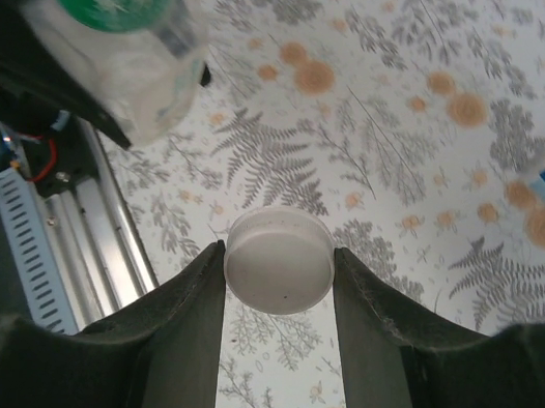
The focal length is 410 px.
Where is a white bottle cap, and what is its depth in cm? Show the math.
Pixel: (280, 250)
Edge pixels: (279, 207), (279, 314)
Apparent size = 314 - 207 = 107 px
Real size ~ 3.8 cm
Depth = focal length * real size / apparent size = 410 * 3.8 / 107 = 14.6 cm
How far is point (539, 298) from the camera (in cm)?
38.4
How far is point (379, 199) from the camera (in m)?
0.425
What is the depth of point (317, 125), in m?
0.455
